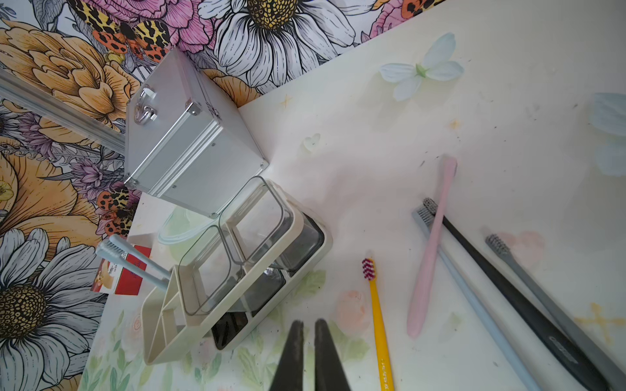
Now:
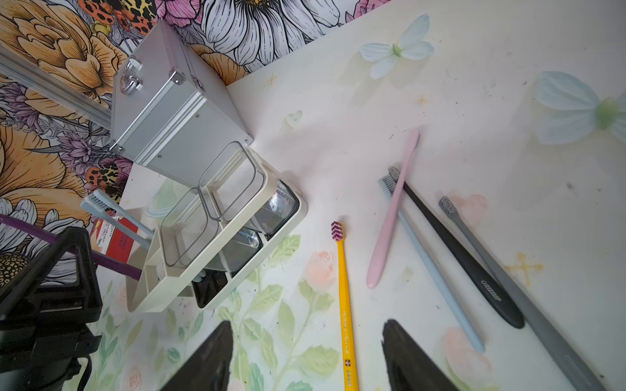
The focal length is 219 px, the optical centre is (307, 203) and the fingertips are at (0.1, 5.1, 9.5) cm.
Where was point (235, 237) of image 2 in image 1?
[258, 279]
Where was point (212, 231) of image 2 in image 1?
[235, 275]
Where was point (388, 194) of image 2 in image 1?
[424, 228]
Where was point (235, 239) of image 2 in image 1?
[258, 279]
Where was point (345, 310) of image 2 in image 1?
[384, 361]
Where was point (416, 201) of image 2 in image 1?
[459, 239]
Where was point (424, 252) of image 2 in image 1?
[475, 298]
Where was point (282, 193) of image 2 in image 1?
[307, 228]
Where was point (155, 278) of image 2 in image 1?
[173, 325]
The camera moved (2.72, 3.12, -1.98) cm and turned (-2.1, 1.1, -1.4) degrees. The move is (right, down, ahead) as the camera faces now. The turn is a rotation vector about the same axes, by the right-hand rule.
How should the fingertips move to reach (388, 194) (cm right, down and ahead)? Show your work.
Same point in image 1: (424, 228)
Lens distortion: small
With the camera's turn undone = (424, 228) rotated by (2.1, -1.1, 1.4) degrees = (418, 222)
Shift in x = 418 - 388 = 30 px
Pixels from centre = 418 - 307 = 111 px
Depth = (focal length * move right - pixels from centre * move ahead) / shift = (219 * 2.72 - 111 * (-1.98)) / 30 = (595.68 - (-219.78)) / 30 = 815.46 / 30 = 27.2 cm
Right of the camera = (x - centre x) * depth / focal length = (388 - 307) * 27.2 / 219 = 10.1 cm
Down from the camera = (y - centre y) * depth / focal length = (194 - 203) * 27.2 / 219 = -1.1 cm
From the fingertips = (right, down, depth) - fingertips = (10.1, -1.1, 27.2) - (0.1, 5.1, 9.5) = (10.0, -6.2, 17.7) cm
Between the fingers? no
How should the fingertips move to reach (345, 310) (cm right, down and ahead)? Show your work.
Same point in image 1: (384, 361)
Lens distortion: small
With the camera's turn undone = (384, 361) rotated by (2.1, -1.1, 1.4) degrees = (374, 350)
Shift in y = 350 - 310 = 40 px
Pixels from centre = 350 - 203 = 147 px
Depth = (focal length * move down - pixels from centre * move ahead) / shift = (219 * 3.12 - 147 * (-1.98)) / 40 = (683.28 - (-291.06)) / 40 = 974.34 / 40 = 24.4 cm
Right of the camera: about 4.3 cm
Down from the camera: about 11.0 cm
From the fingertips = (right, down, depth) - fingertips = (4.3, 11.0, 24.4) - (0.1, 5.1, 9.5) = (4.2, 5.9, 14.9) cm
Between the fingers? no
